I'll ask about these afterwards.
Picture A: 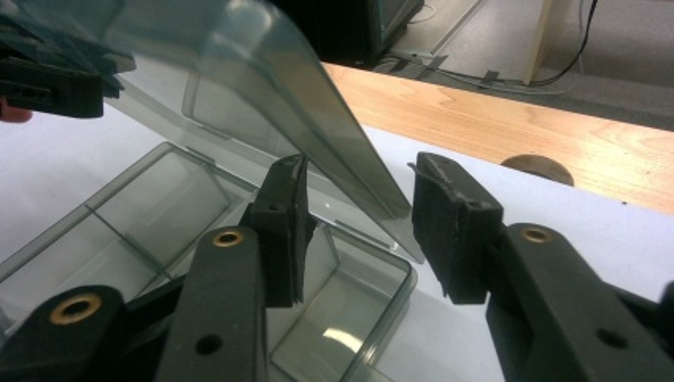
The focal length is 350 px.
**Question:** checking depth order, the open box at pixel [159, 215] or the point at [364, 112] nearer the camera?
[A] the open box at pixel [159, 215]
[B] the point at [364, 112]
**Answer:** [A]

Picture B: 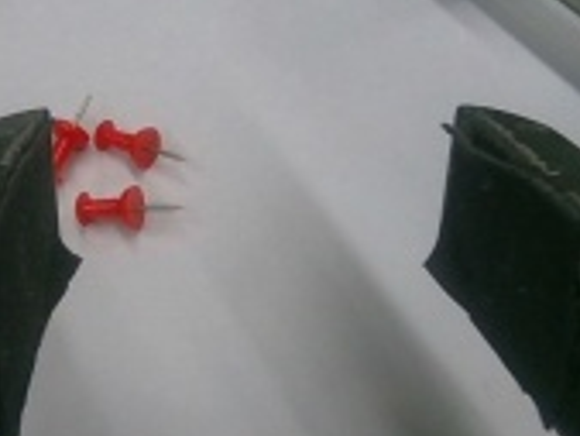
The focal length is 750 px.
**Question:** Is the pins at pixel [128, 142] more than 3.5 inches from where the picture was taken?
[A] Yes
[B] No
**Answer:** [A]

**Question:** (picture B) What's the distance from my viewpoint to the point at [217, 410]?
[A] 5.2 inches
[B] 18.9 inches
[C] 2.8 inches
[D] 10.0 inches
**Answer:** [A]

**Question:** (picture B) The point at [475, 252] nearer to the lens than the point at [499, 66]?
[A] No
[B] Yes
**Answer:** [B]

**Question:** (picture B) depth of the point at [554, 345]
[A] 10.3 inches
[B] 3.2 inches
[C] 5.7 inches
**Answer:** [B]

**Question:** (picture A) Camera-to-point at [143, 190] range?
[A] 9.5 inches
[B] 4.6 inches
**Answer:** [A]

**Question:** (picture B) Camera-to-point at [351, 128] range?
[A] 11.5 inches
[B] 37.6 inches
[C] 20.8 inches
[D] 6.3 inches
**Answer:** [D]

